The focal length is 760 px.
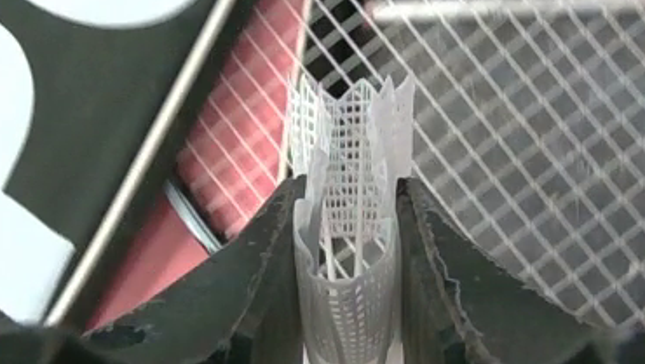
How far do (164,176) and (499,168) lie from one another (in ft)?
0.344

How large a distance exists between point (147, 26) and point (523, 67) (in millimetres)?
118

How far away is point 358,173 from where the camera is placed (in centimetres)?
13.5

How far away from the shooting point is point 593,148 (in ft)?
0.763

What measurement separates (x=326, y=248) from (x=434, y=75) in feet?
0.411

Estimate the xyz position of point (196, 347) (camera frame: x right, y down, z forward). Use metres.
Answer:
(-0.012, 0.015, 0.073)

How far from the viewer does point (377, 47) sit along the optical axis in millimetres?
246

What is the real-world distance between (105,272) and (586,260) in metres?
0.148

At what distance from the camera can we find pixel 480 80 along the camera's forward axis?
0.240m

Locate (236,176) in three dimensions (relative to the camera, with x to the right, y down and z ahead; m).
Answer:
(-0.027, -0.002, 0.240)

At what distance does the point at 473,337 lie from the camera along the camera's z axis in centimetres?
7.5

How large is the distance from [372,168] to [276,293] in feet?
0.156

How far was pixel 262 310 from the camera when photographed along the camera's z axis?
0.280 feet

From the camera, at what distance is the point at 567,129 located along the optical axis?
234 mm

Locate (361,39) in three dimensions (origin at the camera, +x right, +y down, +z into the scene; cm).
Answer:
(1.3, -4.7, 24.5)

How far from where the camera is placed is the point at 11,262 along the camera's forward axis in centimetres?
23.4

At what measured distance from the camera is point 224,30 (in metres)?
0.220

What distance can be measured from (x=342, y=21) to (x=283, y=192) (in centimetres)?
12.1
